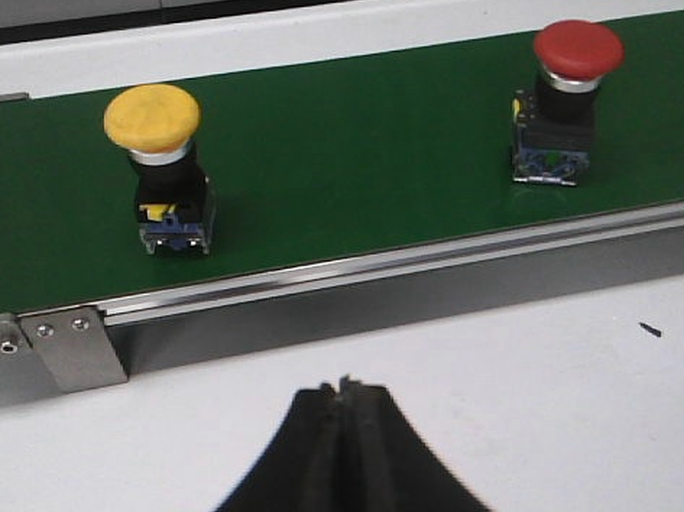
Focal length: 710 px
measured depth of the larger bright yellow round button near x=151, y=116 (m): 0.292
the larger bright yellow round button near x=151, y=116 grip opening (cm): 3.8
